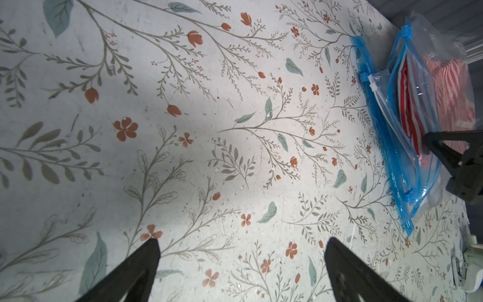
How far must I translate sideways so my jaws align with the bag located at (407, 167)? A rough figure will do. right by 28 cm
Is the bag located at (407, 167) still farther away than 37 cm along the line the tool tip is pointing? no
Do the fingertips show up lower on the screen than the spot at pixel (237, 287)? no
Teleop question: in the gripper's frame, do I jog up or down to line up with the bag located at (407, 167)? down
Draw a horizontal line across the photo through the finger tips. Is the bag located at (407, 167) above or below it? above
